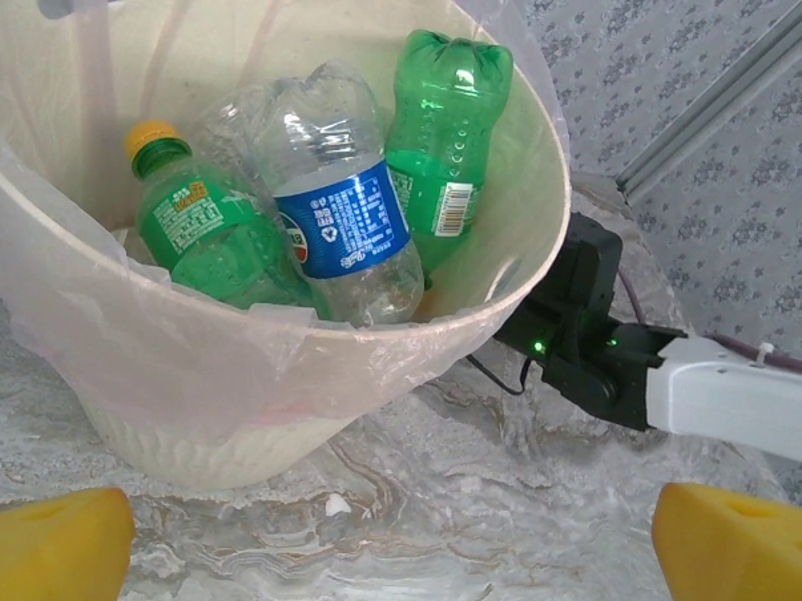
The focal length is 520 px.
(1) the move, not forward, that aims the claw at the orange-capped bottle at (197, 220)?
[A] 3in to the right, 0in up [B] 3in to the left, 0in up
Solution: [B]
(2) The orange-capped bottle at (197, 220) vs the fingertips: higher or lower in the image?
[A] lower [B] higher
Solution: [B]
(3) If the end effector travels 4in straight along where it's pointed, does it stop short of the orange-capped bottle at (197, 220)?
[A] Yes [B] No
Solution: [A]
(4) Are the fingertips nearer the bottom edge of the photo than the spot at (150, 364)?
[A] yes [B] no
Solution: [A]
